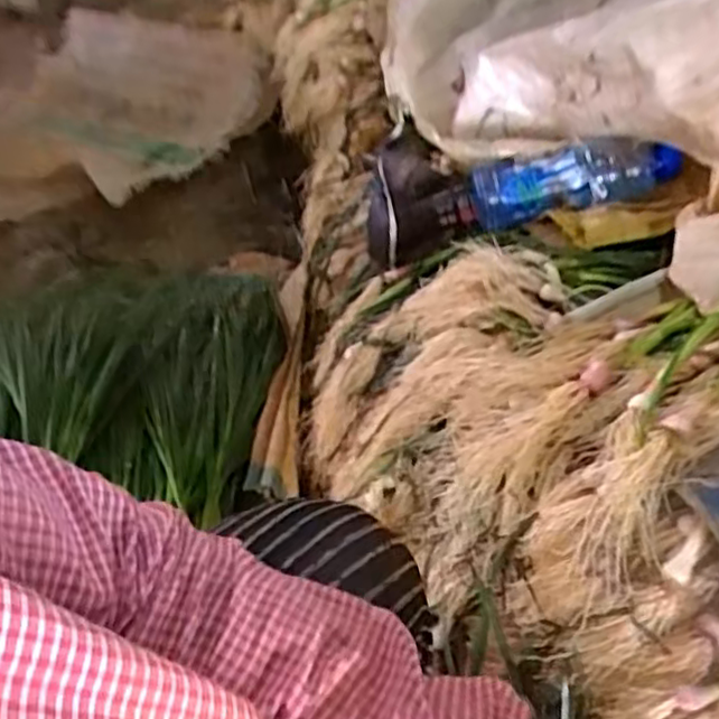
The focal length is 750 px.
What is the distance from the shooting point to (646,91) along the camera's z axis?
68.6cm

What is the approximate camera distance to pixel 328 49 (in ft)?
4.043

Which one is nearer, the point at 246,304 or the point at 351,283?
the point at 351,283

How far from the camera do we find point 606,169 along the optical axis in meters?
0.779

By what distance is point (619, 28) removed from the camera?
0.667 m

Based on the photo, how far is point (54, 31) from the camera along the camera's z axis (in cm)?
159.1

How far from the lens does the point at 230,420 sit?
42.08 inches

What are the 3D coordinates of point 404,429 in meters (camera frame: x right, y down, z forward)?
(0.042, 0.065, 0.693)

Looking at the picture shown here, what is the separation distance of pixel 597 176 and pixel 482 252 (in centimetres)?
16.6

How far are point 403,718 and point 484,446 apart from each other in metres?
0.324

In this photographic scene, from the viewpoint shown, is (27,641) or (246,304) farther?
(246,304)

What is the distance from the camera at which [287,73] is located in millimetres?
1288

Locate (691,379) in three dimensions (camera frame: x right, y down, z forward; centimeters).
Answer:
(24.9, 1.5, 56.0)

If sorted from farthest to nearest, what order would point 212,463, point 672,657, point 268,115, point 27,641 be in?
point 268,115 > point 212,463 > point 672,657 > point 27,641

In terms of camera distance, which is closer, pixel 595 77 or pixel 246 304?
pixel 595 77

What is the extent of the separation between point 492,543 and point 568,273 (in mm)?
270

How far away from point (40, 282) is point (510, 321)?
37.74 inches

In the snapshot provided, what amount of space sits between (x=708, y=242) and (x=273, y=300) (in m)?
0.715

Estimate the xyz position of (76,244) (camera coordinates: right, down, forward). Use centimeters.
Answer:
(-51.4, -20.9, 136.0)

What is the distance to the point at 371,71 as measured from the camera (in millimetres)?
1144

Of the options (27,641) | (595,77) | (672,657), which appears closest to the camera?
(27,641)

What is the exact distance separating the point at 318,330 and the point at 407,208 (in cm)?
20.1

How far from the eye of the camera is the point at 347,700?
0.314m
